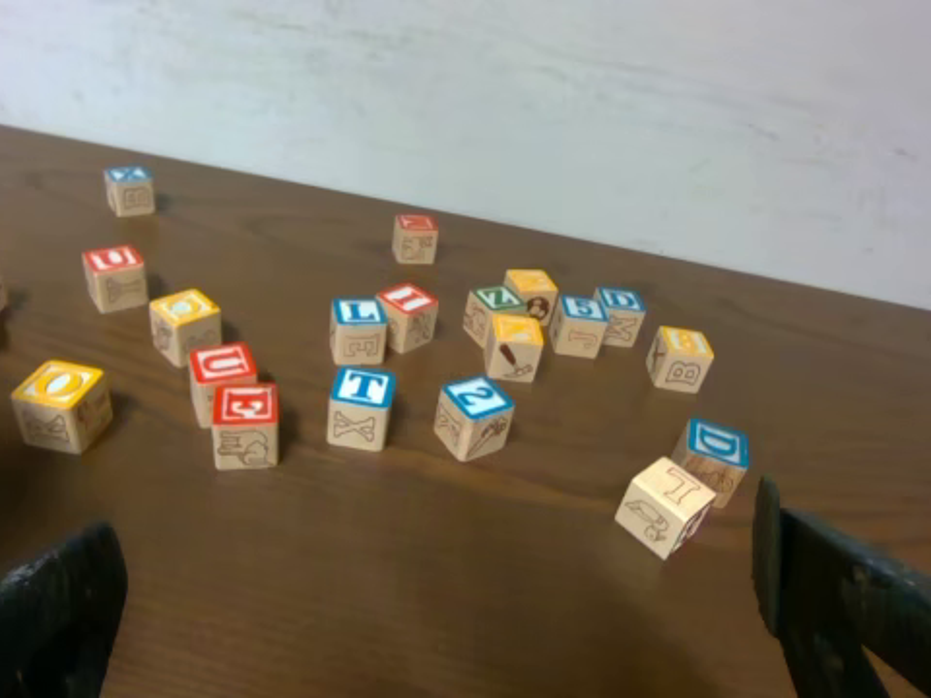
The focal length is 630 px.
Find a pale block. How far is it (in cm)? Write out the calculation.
Pixel: (664, 505)
Edges: (631, 480), (695, 531)
Size in pixels = √((695 − 631)² + (531 − 480)²) = 82 px
Real size ≈ 3.7 cm
Depth = focal length × real size ÷ size in pixels = 630 × 3.7 ÷ 82 = 28.4 cm
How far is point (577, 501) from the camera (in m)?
0.324
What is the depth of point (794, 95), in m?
0.512
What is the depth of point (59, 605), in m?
0.073
